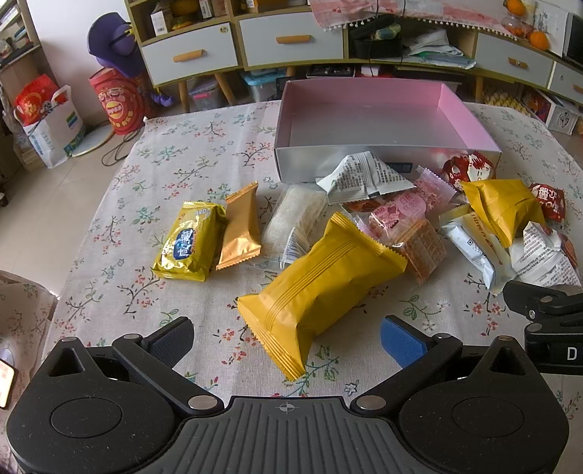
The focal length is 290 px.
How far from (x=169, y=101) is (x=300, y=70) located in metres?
0.561

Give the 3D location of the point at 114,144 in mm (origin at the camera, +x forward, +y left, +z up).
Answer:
(1130, 842, 453)

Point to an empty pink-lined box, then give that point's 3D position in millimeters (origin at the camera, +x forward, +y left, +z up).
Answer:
(457, 111), at (330, -234, 180)

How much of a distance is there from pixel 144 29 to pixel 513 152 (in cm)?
123.2

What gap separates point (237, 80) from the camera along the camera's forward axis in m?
1.066

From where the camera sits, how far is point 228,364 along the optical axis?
19.4cm

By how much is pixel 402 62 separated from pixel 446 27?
295mm

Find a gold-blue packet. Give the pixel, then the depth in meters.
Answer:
(189, 246), 0.241 meters

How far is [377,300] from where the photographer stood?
0.215m

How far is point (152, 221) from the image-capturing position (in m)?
0.301

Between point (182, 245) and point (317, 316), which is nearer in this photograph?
point (317, 316)

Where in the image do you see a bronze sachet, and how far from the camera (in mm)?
(241, 226), 248 mm

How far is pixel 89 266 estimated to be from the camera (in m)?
0.270

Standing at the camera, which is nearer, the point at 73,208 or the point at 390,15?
the point at 390,15

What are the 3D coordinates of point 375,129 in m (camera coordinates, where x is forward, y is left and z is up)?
(0.358, -0.114, 0.146)

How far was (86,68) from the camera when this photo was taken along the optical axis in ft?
3.351

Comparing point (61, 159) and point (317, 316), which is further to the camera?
point (61, 159)

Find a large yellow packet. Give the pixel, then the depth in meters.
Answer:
[318,288], 0.179 meters

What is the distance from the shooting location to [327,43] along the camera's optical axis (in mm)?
868

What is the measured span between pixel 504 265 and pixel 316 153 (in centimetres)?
21.1

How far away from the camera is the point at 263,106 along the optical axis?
0.435m
